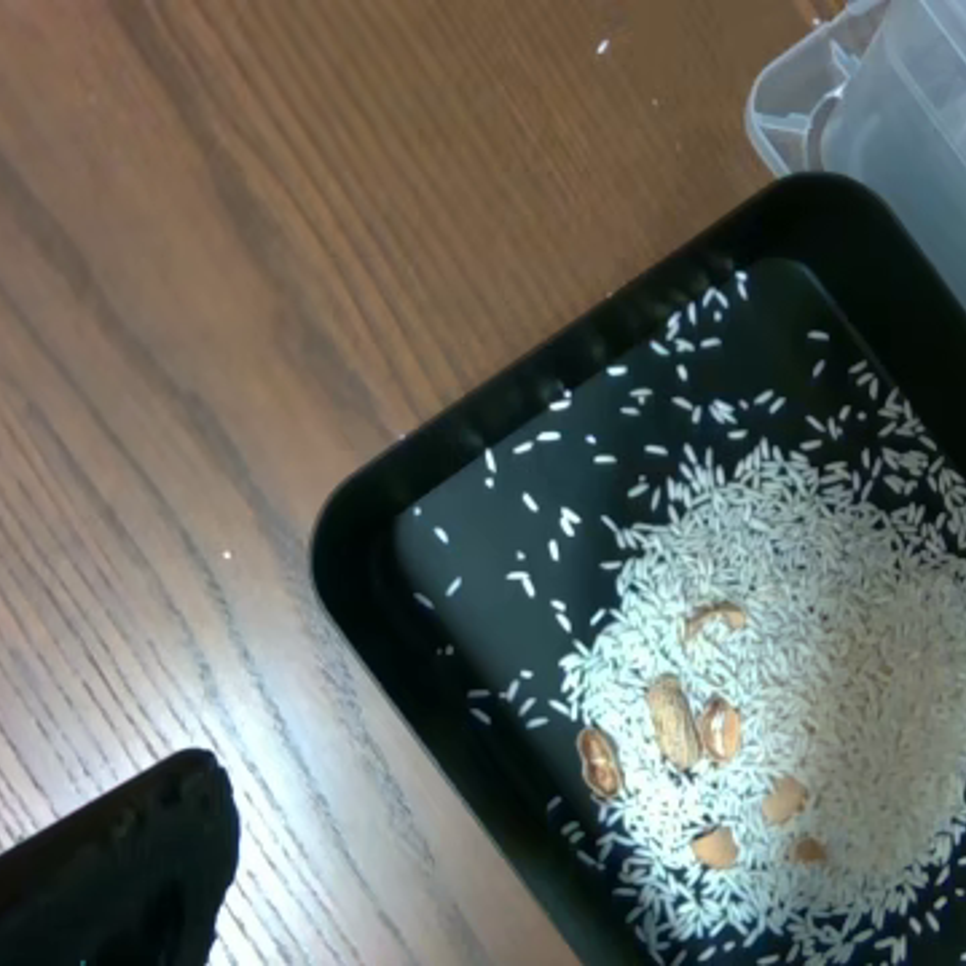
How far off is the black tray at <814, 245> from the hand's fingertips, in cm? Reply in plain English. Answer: The distance separating the black tray at <814, 245> from the fingertips is 21.6cm.
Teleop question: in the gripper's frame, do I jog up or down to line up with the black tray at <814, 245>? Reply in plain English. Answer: In the end effector's frame, the vertical direction toward the black tray at <814, 245> is up.
